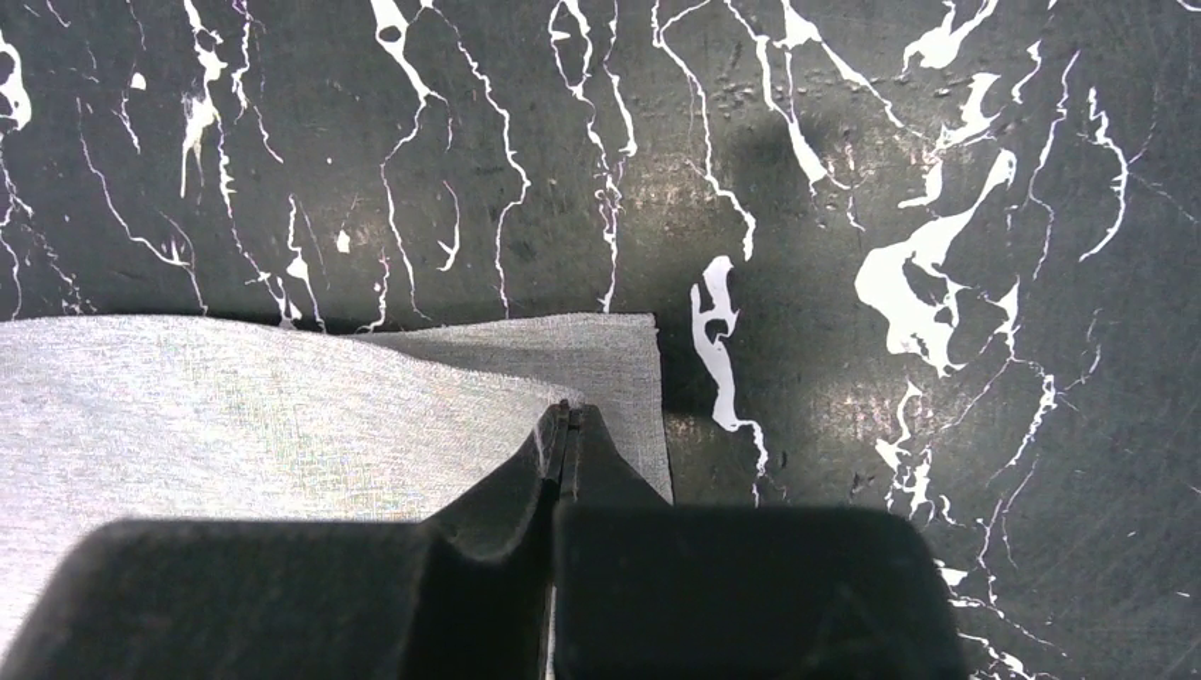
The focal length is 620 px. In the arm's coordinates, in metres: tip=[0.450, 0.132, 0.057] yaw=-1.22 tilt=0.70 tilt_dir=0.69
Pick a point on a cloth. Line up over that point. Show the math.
Cloth: at (181, 417)
Spot straight below the gripper: (611, 374)
Gap right in the picture: about -0.168 m
Gap up in the picture: about -0.027 m
Picture right, in the arm's axes = (cos(yaw), sin(yaw)) = (cos(-1.22), sin(-1.22)) = (0.344, -0.939)
Picture up, in the arm's axes = (-sin(yaw), cos(yaw)) = (0.939, 0.344)
Move = gap right * picture right + gap up * picture up = -0.168 * (0.344, -0.939) + (-0.027) * (0.939, 0.344) = (-0.083, 0.148) m
Goal = tip + move = (0.450, 0.132) + (-0.083, 0.148) = (0.367, 0.280) m
Distance to move = sqrt((-0.083)^2 + 0.148^2) = 0.170 m
Lined up to begin with (within 0.02 m)? 0.170 >= 0.02, so no
